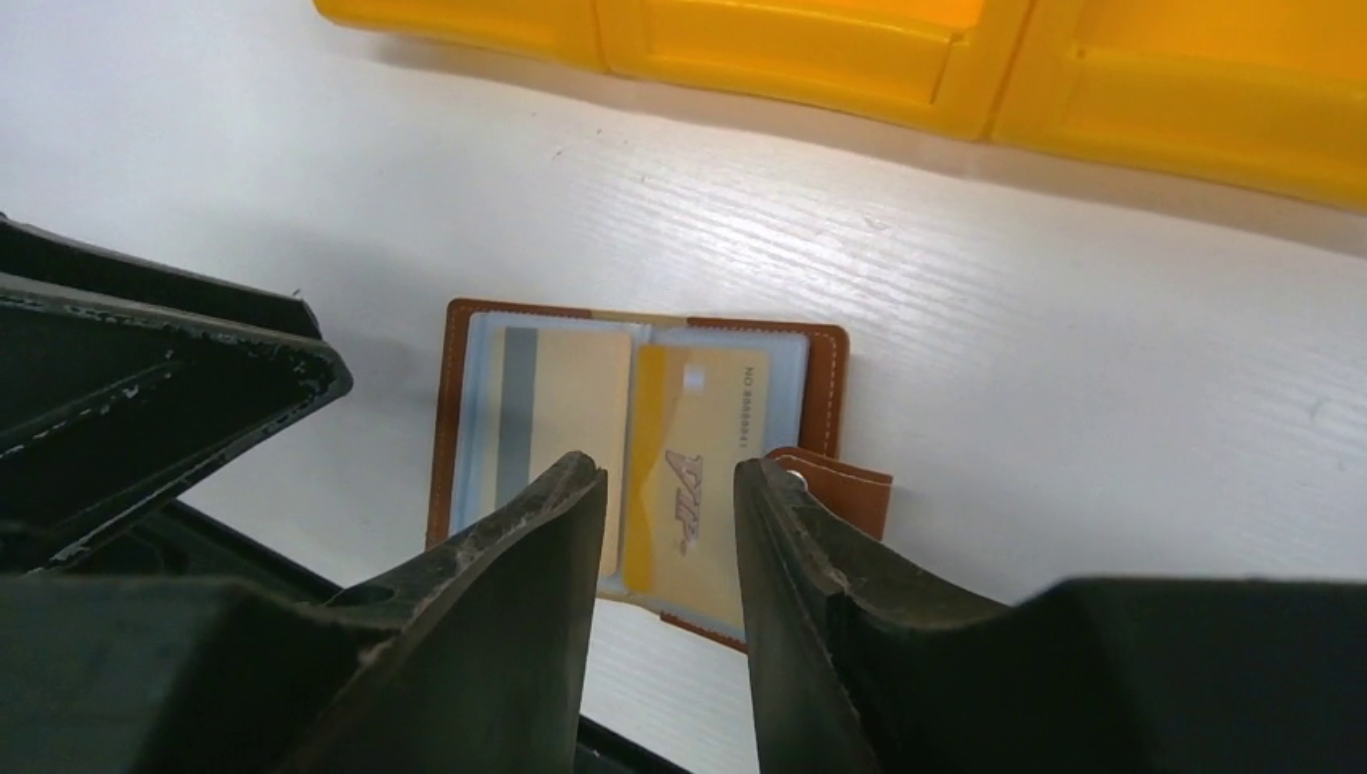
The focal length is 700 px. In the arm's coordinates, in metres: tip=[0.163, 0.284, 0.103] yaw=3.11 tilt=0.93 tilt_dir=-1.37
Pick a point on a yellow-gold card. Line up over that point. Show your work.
Yellow-gold card: pixel (700, 382)
Going straight down, the gripper lands at: (749, 442)
Gap right in the image ≈ -0.015 m
Gap up in the image ≈ 0.021 m
Image right, in the arm's axes = (cos(yaw), sin(yaw)) = (cos(3.11), sin(3.11)) = (-1.000, 0.032)
Image up, in the arm's axes = (-sin(yaw), cos(yaw)) = (-0.032, -1.000)
Move = gap right × image right + gap up × image up = -0.015 × (-1.000, 0.032) + 0.021 × (-0.032, -1.000) = (0.014, -0.021) m
New position = tip + move = (0.163, 0.284) + (0.014, -0.021) = (0.177, 0.263) m
Length of the move = √(0.014² + (-0.021)²) = 0.025 m
Lined up already (within 0.02 m)? 0.025 ≥ 0.02, so no
